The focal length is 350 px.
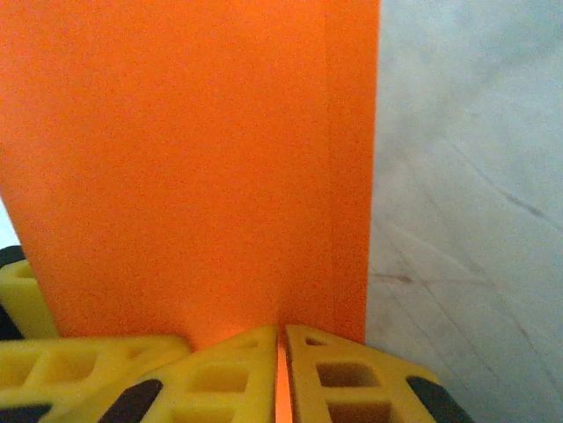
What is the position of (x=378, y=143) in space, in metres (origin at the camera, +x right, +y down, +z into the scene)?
(0.017, -0.012, 0.059)

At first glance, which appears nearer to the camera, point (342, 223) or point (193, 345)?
point (342, 223)

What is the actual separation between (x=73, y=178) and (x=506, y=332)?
0.315ft

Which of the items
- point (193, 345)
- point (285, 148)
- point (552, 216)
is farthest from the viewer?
point (193, 345)

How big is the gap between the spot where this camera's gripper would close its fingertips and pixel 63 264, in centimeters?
6.4

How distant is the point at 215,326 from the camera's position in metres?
0.091

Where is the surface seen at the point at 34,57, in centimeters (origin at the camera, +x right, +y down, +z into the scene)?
(-5.3, -3.4, 7.5)

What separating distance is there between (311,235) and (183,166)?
3.3 cm

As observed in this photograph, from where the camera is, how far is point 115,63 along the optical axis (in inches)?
2.84

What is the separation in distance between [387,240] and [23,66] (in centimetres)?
8.7

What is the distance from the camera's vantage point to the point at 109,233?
0.289 feet

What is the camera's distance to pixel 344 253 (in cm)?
7.1

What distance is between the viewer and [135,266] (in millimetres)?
90

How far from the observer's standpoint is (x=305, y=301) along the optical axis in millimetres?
81

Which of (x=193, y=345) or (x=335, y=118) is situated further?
(x=193, y=345)

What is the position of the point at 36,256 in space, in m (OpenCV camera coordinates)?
(-0.067, 0.012, 0.095)

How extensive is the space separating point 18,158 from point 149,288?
0.046 meters

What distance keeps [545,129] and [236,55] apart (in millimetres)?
51

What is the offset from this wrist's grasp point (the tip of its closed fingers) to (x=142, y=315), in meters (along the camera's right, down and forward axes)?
(-0.039, -0.007, 0.003)

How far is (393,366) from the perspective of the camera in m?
0.067

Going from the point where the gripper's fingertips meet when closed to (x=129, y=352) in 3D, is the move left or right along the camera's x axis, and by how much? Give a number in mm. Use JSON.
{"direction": "left", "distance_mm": 39}

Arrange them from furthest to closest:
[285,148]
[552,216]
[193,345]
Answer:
[193,345] > [285,148] > [552,216]

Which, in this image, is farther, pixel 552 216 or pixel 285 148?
pixel 285 148

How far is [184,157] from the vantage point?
77 millimetres

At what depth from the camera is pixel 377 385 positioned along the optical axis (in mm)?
62
